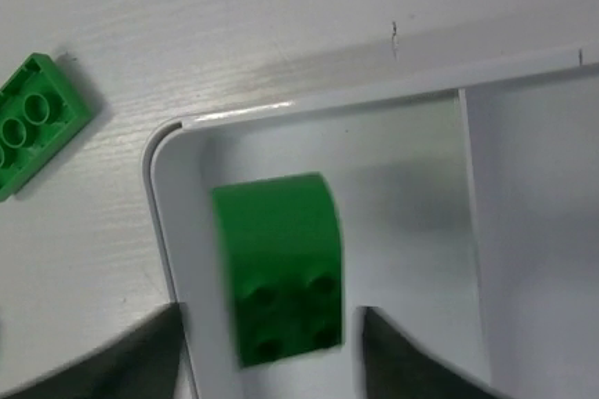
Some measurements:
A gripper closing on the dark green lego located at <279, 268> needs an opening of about 2.8 cm.
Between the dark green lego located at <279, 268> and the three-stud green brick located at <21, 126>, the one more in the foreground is the dark green lego.
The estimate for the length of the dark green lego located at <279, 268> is 4.7 cm.
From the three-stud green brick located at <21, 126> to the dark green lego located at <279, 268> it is 16.1 cm.
